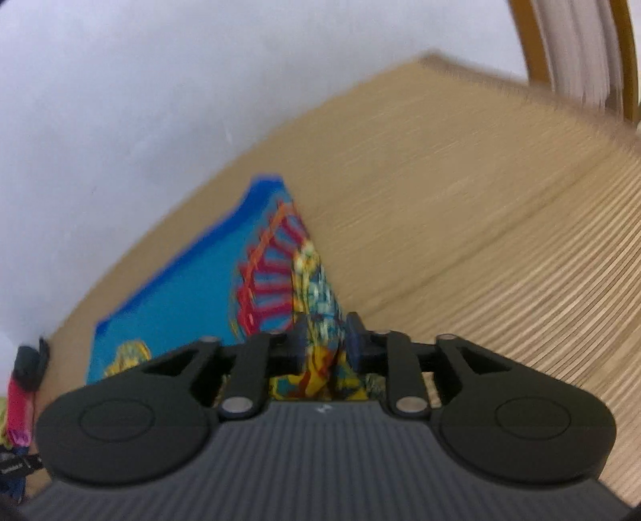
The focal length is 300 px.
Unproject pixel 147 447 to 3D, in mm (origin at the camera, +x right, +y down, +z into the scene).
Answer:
(-35, 33, 43)

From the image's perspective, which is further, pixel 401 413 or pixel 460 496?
pixel 401 413

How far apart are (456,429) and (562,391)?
0.04m

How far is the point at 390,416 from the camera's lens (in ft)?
0.19

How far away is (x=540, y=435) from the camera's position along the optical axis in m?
0.04

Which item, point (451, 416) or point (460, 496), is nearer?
point (460, 496)

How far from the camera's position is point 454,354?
0.08 metres

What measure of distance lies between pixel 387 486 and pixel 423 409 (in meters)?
0.02

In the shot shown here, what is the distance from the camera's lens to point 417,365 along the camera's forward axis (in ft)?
0.26

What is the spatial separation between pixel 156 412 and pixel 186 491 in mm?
24

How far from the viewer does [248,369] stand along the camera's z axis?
0.08 metres

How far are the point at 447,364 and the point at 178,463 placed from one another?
7.3 centimetres

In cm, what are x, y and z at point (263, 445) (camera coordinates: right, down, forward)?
(-1.2, 3.2, 4.9)

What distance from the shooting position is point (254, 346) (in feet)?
0.30

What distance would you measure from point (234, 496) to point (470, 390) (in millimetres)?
57

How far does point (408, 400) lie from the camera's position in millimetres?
62

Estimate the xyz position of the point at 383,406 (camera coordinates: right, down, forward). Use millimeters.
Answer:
(13, 29, 61)

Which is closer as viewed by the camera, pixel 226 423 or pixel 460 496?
pixel 460 496

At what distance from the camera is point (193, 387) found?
0.07 metres

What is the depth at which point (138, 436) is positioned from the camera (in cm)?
4.5

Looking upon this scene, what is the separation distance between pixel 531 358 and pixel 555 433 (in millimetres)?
125
